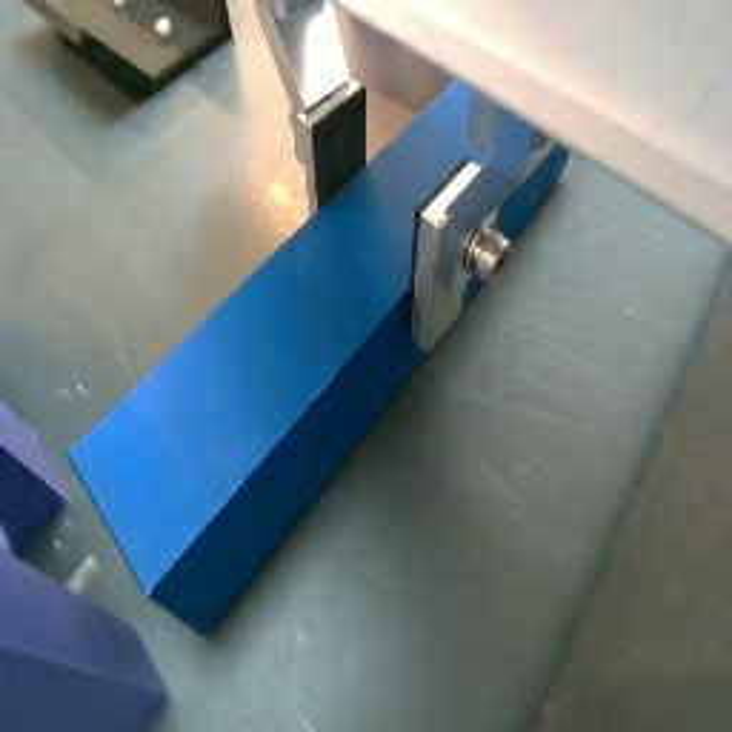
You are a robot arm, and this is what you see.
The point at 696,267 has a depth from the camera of 6.9 in.
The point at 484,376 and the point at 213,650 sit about 4.3 in from each other.
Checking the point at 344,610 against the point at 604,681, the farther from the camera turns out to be the point at 344,610.
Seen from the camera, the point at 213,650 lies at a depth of 4.9 in.
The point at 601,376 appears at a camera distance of 6.2 in.
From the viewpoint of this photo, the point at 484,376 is 6.3 in away.
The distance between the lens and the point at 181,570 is 4.3 in.
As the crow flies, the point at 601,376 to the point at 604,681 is 3.2 in.
